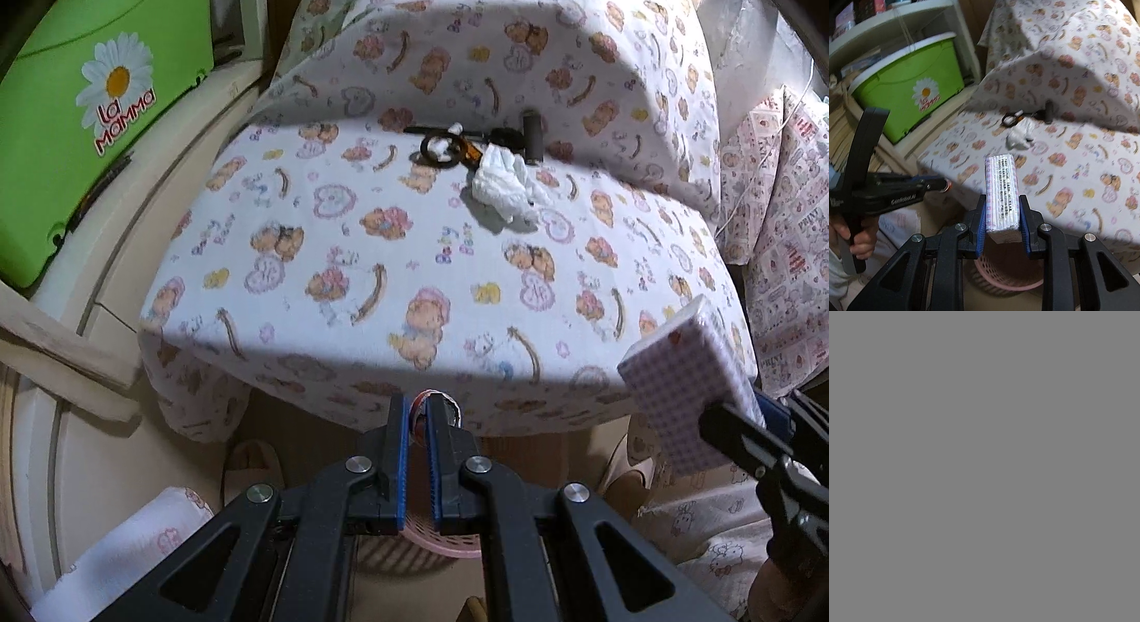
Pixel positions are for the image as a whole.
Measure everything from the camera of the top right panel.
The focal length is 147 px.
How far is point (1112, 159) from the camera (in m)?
0.21
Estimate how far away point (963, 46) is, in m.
0.46
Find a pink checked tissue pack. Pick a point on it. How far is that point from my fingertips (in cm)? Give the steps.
Where the fingertips would meet: pixel (1004, 201), depth ≈ 12.9 cm
Pink checked tissue pack: pixel (1001, 188), depth ≈ 11.5 cm
Forward = object depth - fingertip depth = 11.5 - 12.9 = -1.4 cm
Right of the fingertips ≈ -0.2 cm
Down from the fingertips ≈ -1.5 cm
Total distance = sqrt(forward^2 + right^2 + down^2) = sqrt((-1.4)^2 + (-0.2)^2 + (-1.5)^2) = 2.1 cm
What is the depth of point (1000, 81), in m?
0.32
